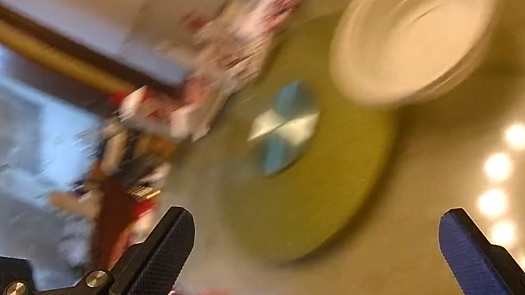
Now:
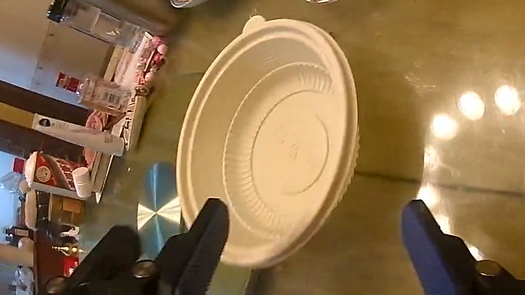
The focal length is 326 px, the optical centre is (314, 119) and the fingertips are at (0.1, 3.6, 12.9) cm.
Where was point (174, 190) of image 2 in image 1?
[307, 101]
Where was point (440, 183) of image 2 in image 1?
out of view
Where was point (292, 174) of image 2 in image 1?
[430, 61]
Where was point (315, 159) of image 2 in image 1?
[450, 48]
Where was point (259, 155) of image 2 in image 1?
[401, 52]
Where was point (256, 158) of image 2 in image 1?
[398, 56]
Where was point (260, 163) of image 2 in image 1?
[402, 58]
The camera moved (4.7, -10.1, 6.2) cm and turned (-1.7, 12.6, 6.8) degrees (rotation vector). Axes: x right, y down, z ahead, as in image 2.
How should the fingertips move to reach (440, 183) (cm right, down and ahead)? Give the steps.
Same point in image 1: out of view, so can't triangulate
Estimated depth ≈ 17.9 cm
Right of the camera ≈ 7.4 cm
Down from the camera ≈ 3.7 cm
Offset = (right, down, depth) - fingertips = (7.4, 3.7, 17.9) - (0.1, 3.6, 12.9) = (7.3, 0.1, 5.0) cm
Between the fingers? no
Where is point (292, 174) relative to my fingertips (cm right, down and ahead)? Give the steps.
Same point in image 1: (430, 61)
Lens distortion: small
Without the rotation = (430, 61) rotated by (1.7, -12.6, -6.8) degrees = (347, 45)
Parallax in y = 45 - 174 = -129 px
Pixels from centre = 45 - 119 = -74 px
Depth = (focal length · move down - pixels from centre · move ahead) / parallax = (326 · (-10.1) - (-74) · 6.2) / (-129) = (-3292.6 - (-458.8)) / (-129) = -2833.8 / (-129) = 22.0 cm
Right of the camera = (x - centre x) · depth / focal length = (292 - 314) · 22.0 / 326 = -1.5 cm
Down from the camera = (y - centre y) · depth / focal length = (174 - 119) · 22.0 / 326 = 3.7 cm
Offset = (right, down, depth) - fingertips = (-1.5, 3.7, 22.0) - (0.1, 3.6, 12.9) = (-1.6, 0.1, 9.1) cm
Between the fingers? no
